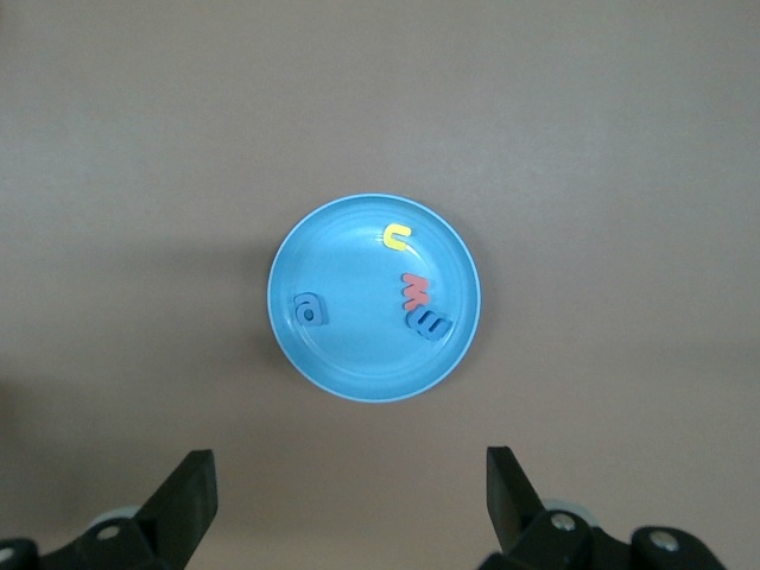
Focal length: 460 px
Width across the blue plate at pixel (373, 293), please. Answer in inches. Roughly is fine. 8 inches
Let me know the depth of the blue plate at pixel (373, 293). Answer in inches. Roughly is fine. 17 inches
